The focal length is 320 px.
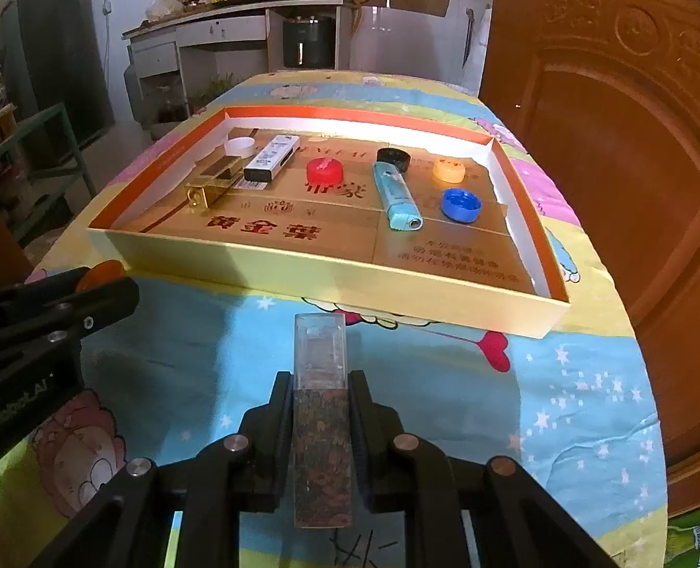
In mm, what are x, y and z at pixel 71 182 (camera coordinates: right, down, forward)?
(-1273, -498, 1014)

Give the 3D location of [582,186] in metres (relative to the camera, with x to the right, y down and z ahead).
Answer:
(0.428, -0.181, 0.455)

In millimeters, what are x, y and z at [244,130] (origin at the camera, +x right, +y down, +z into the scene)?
(-117, -178, 323)

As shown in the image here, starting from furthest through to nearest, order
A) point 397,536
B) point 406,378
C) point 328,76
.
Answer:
point 328,76
point 406,378
point 397,536

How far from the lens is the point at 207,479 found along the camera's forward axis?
0.059m

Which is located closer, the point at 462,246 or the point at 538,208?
the point at 462,246

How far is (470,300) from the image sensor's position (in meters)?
0.151

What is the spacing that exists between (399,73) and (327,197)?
6.059ft

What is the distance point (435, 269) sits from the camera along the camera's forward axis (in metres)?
0.179

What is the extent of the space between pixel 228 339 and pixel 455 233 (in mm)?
162

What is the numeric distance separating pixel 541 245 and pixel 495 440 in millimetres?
126

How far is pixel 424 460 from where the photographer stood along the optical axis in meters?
0.072

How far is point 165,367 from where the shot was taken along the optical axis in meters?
0.139

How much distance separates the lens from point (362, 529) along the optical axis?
100 mm

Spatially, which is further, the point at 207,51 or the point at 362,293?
the point at 207,51

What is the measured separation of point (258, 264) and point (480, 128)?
1.313 feet

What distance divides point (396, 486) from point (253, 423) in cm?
4.5

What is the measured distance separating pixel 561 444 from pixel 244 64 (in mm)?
2020

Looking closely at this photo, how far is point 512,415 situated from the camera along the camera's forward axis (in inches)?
5.34

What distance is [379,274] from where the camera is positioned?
14.9 centimetres

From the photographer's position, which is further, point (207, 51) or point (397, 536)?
point (207, 51)

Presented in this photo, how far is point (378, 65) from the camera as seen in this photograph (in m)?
1.583

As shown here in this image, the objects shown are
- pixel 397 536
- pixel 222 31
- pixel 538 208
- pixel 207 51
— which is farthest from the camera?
pixel 207 51
